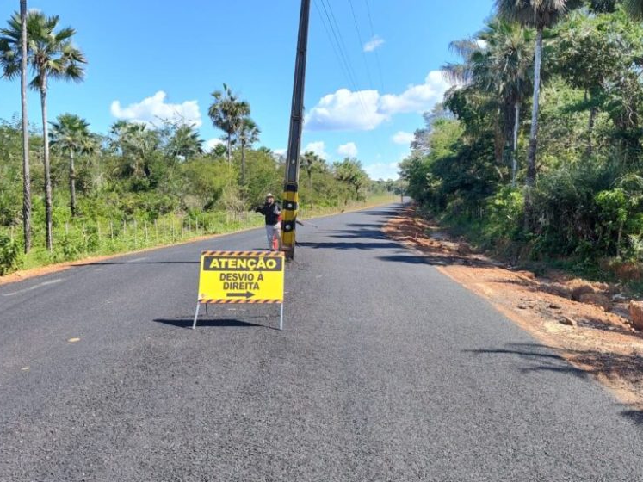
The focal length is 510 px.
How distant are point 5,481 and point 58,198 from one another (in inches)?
1629

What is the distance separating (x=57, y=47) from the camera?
20715mm

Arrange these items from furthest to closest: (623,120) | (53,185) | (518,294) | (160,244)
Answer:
(53,185), (160,244), (623,120), (518,294)

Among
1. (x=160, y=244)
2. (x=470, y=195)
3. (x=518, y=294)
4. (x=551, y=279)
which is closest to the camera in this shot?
(x=518, y=294)

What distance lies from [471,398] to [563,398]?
952mm

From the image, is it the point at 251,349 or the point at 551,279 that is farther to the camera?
the point at 551,279

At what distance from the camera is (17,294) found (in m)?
10.5

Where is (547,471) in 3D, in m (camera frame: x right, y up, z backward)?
(1.65, -1.68, -3.66)

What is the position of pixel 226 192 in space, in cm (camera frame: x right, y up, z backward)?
(-883, 454, -4729)

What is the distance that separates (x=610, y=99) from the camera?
1813cm

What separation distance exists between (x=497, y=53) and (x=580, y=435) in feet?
89.7

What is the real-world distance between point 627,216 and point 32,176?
3931 cm

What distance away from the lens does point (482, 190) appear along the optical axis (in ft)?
110

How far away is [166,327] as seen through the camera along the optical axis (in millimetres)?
7346

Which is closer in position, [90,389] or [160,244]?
[90,389]

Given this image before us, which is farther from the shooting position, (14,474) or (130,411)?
(130,411)

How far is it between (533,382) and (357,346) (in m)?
2.14

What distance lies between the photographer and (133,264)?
49.4 ft

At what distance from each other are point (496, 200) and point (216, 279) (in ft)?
63.1

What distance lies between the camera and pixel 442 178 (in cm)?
3759

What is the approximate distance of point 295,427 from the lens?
427 centimetres

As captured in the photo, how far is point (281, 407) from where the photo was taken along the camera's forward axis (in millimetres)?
4641

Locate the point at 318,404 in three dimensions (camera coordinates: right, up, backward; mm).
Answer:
(-24, -1528, -4735)
